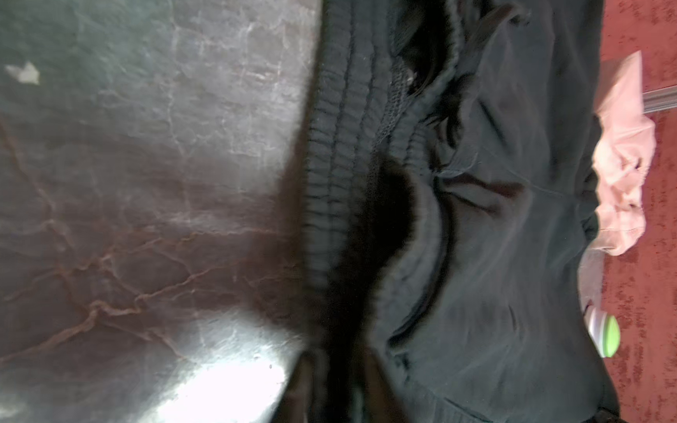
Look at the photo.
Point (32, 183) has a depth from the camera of 8.0 centimetres.
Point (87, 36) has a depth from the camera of 8.8 centimetres.
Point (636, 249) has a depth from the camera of 59.9 centimetres.
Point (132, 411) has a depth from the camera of 9.5 centimetres.
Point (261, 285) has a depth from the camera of 12.4 centimetres.
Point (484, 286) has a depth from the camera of 18.4 centimetres.
